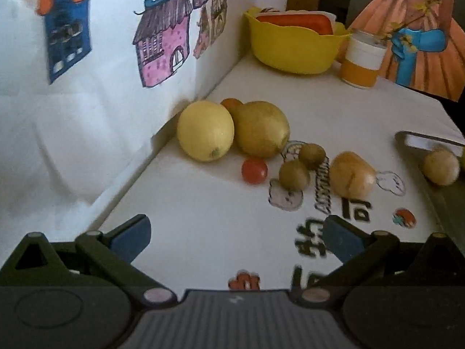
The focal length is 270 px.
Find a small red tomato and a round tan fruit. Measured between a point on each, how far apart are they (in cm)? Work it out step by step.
Small red tomato: at (255, 169), depth ≈ 24.3 cm
Round tan fruit: at (205, 131), depth ≈ 24.1 cm
Difference in the image plane ≈ 5.7 cm
Depth difference = 24.3 − 24.1 = 0.2 cm
Total distance = √(difference in the image plane² + depth difference²) = √(5.7² + 0.2²) = 5.7 cm
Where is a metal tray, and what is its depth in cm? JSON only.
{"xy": [463, 207], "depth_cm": 23.9}
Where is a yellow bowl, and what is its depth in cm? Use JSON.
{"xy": [293, 49], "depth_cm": 43.1}
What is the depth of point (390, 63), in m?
0.801
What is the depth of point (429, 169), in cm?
26.8
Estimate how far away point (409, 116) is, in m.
0.423
